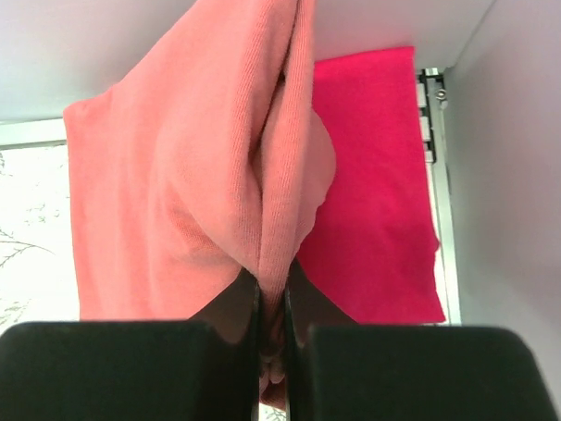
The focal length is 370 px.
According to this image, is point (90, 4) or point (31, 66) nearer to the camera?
point (90, 4)

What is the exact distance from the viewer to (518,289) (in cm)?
19.6

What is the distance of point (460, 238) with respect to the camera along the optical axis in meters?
0.267

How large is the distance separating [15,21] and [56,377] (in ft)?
0.829

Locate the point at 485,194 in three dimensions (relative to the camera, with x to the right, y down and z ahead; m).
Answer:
(0.129, -0.010, 0.229)

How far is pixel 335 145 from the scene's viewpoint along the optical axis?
10.12 inches

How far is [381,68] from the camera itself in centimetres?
25.4

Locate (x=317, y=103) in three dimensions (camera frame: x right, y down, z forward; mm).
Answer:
(26, -77, 261)

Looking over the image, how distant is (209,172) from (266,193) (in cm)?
2.1

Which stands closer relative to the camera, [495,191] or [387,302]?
[495,191]

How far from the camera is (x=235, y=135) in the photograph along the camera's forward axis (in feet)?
0.346

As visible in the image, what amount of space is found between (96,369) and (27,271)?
0.335 meters

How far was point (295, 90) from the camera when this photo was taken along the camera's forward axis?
0.107 m

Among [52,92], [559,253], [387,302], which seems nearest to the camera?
[559,253]

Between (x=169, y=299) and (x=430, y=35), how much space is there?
0.228 meters

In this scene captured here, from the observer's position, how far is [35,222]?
30.7cm

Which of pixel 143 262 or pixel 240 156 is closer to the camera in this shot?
pixel 240 156

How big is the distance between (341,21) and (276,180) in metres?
0.164

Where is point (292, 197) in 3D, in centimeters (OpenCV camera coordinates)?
(0.3, -0.4, 10.3)

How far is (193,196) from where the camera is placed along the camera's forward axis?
122 millimetres

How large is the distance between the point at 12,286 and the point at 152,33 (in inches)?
9.37

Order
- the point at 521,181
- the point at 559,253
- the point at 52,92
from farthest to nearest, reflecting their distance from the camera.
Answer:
the point at 52,92 → the point at 521,181 → the point at 559,253

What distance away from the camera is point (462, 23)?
8.96 inches
